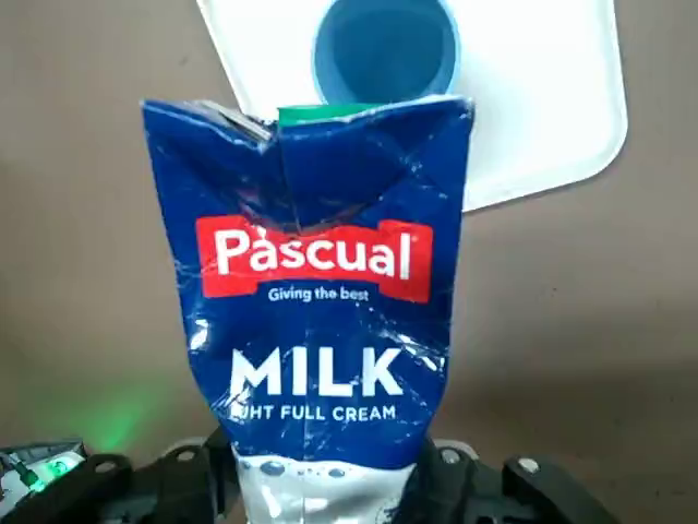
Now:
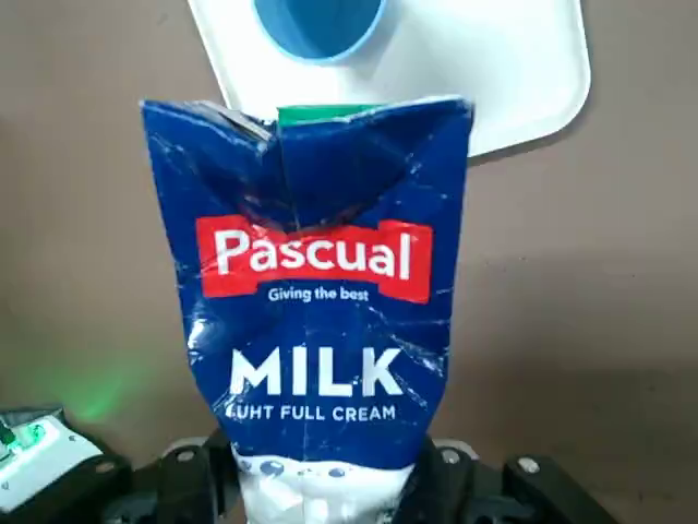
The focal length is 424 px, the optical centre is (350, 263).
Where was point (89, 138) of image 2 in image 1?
[101, 178]
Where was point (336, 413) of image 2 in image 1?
moved
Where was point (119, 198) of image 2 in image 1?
[136, 238]
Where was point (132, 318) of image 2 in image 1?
[153, 354]
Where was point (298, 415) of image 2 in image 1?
moved
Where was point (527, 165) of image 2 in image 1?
[561, 205]
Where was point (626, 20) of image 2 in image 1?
[663, 69]
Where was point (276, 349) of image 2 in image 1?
moved
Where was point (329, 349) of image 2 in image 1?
moved
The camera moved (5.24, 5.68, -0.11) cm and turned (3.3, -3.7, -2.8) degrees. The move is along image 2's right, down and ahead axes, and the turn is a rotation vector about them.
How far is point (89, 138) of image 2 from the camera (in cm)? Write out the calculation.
Match in image 1: (101, 178)
Lens distortion: small
Without the rotation = (101, 178) rotated by (-3.3, 3.7, 2.8) degrees = (142, 195)
Disparity in y = 195 - 138 = 57 px
Pixels from centre = 195 - 263 = -68 px
Depth = (focal length × move down - pixels from centre × move ahead) / disparity = (424 × 5.68 - (-68) × (-0.11)) / 57 = (2408.32 - 7.48) / 57 = 2400.84 / 57 = 42.1 cm
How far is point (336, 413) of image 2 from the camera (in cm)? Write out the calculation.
Match in image 1: it moved, so can't triangulate
Estimated depth ≈ 8.8 cm
